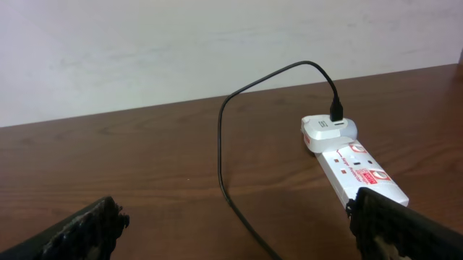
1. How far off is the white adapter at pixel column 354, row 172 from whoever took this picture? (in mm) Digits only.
287
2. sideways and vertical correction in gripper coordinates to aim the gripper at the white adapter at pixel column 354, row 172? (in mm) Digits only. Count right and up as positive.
[153, -97]
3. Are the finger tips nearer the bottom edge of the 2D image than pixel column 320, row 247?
no
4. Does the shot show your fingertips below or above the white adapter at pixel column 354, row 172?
below
